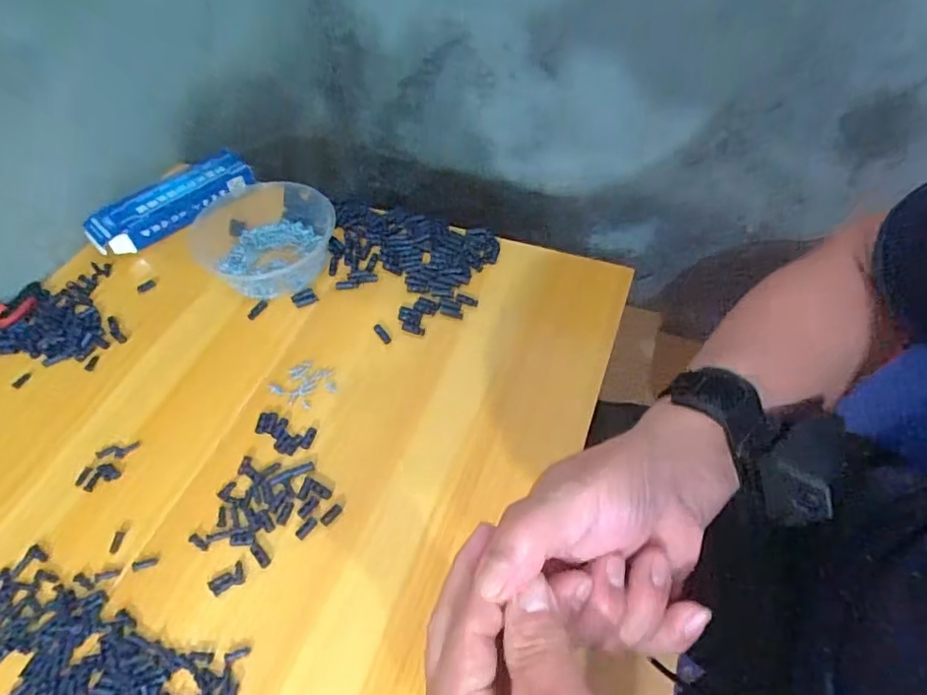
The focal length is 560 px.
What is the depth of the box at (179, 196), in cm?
62.7
